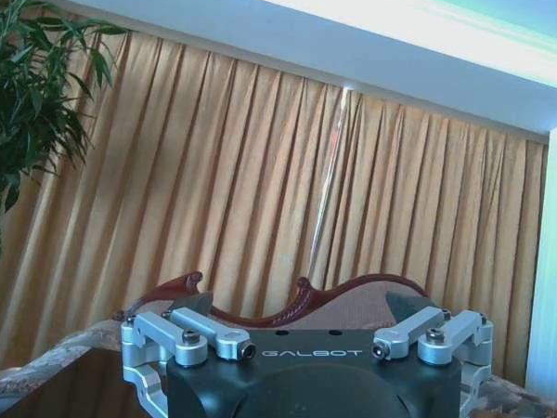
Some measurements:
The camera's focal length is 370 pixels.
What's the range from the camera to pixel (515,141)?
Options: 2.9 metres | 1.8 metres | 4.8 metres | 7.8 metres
2.9 metres
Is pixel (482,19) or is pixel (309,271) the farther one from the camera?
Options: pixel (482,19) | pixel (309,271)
pixel (309,271)
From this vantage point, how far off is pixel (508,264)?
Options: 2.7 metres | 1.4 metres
2.7 metres
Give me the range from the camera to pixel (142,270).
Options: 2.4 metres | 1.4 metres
2.4 metres
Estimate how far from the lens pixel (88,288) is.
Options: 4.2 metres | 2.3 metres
2.3 metres
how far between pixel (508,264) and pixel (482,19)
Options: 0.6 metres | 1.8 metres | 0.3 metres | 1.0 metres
1.8 metres
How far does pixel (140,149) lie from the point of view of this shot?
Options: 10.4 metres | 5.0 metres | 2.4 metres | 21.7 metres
2.4 metres
